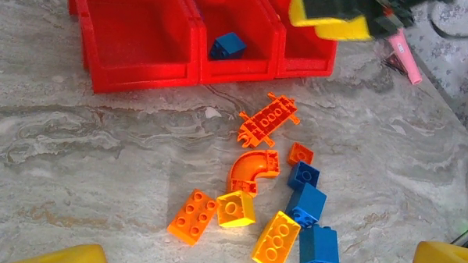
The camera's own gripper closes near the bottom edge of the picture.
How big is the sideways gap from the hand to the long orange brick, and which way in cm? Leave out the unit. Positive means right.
+1.5
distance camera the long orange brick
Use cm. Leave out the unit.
41.3
